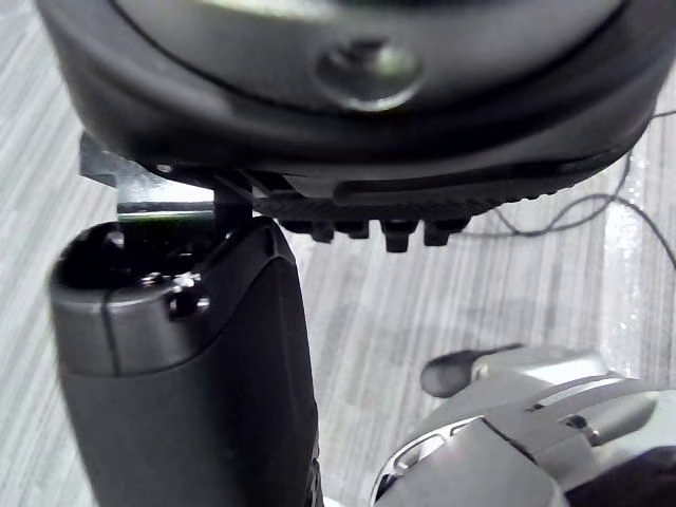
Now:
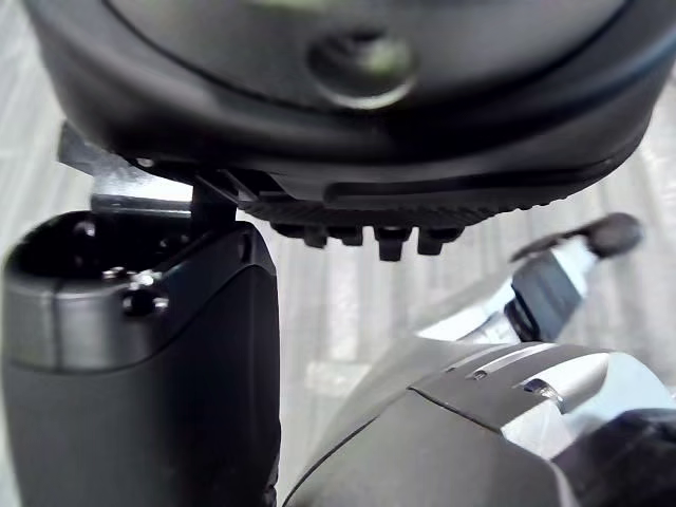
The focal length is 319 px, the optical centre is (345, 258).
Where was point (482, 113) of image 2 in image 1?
on the gripper
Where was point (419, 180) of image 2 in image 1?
on the gripper
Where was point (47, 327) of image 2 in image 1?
moved
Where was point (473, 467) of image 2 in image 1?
out of view
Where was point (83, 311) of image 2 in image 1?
moved
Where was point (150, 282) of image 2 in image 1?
moved
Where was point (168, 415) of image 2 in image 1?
on the gripper
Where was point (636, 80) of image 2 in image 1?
on the gripper
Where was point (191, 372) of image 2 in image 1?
on the gripper
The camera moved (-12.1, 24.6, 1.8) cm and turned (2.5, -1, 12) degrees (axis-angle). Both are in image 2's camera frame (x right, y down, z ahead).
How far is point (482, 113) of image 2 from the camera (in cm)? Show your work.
Match in image 1: it moves with the camera, so can't triangulate
Depth by eye ≈ 4.3 cm
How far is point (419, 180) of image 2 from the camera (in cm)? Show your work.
Match in image 1: it moves with the camera, so can't triangulate
Depth by eye ≈ 5.2 cm
